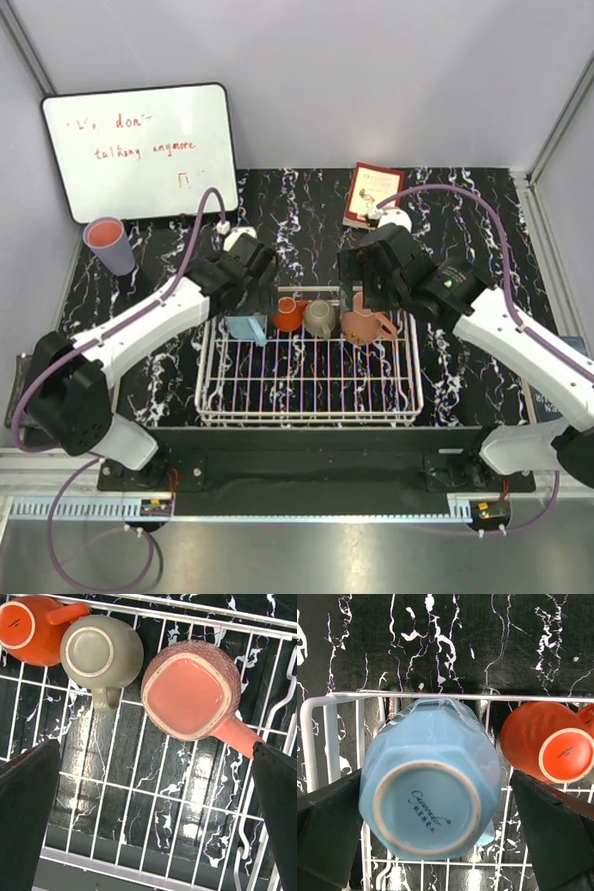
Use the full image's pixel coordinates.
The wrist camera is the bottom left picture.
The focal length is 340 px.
Left or right of the claw is the salmon-pink mug seen at column 189, row 689?

Right

What advance is still needed to bring the fingertips level with the salmon-pink mug seen at column 189, row 689 in m?

About 0.060 m

